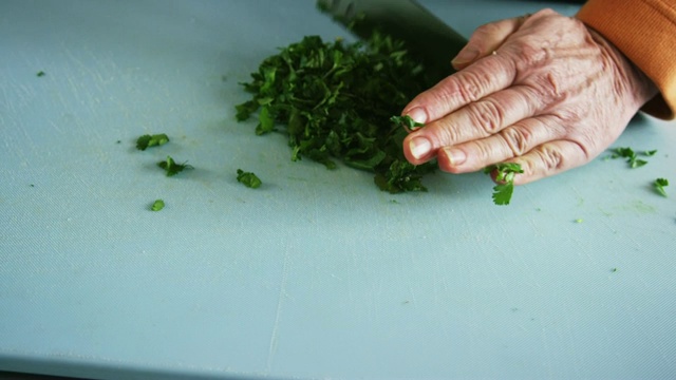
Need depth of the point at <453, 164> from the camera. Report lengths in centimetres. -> Around 56.2 centimetres.
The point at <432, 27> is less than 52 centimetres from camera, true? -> No.
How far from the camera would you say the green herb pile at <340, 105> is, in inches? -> Around 24.6 inches.
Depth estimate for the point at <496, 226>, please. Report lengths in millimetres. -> Around 580 millimetres.
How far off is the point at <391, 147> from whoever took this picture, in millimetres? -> Around 606 millimetres.
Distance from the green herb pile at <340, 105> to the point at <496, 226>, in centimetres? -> Around 13.2 centimetres.
